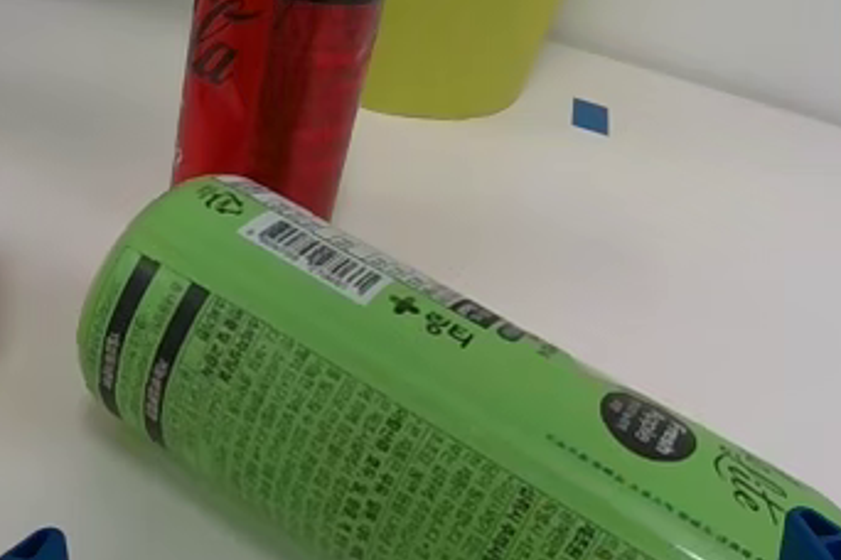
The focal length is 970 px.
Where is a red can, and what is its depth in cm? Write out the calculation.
Pixel: (284, 15)
Edges: (193, 26), (365, 67)
Span in pixels = sqrt((365 - 193)^2 + (67 - 26)^2) = 177 px
True span ≈ 4.9 cm
Distance from the camera = focal length * true span / span in pixels = 970 * 4.9 / 177 = 26.9 cm
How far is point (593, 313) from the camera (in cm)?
33.5
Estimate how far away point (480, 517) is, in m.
0.176
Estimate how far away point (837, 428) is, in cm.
31.5
